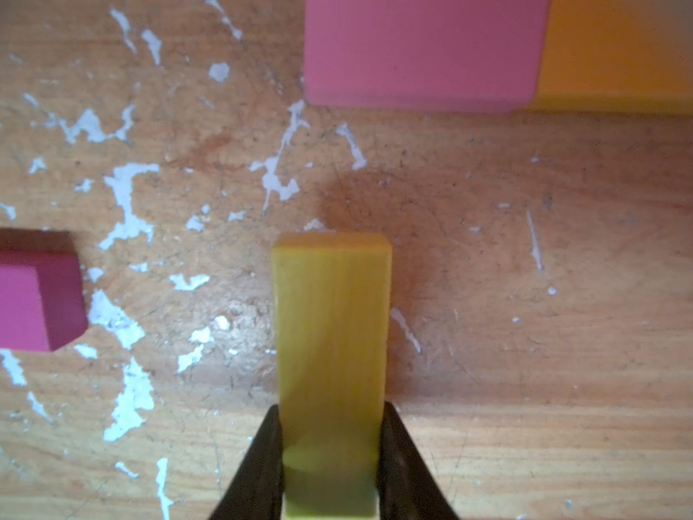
So how far away from us is the adjoining pink block at <419, 55> in this picture? No need to be exact. Estimated at 8 cm.
Estimate depth: the surface at <545, 472>. No need to be exact. It's 12 cm away.
the depth at the held yellow block at <332, 323>? No need to be exact. Estimated at 8 cm.
From where this photo was taken, how far away is the surface at <321, 323>? No need to be exact. About 8 cm.
Which one is less deep in the scene, the surface at <27, 479> or the surface at <205, 229>? That's the surface at <205, 229>.
depth from camera for the surface at <79, 33>
No need to be exact. Roughly 9 cm from the viewpoint.
At what distance from the camera does the surface at <157, 345> appear? No need to be exact. It's 11 cm away.
Looking at this photo, what's the depth of the surface at <6, 453>? No need to be exact. 12 cm, roughly.
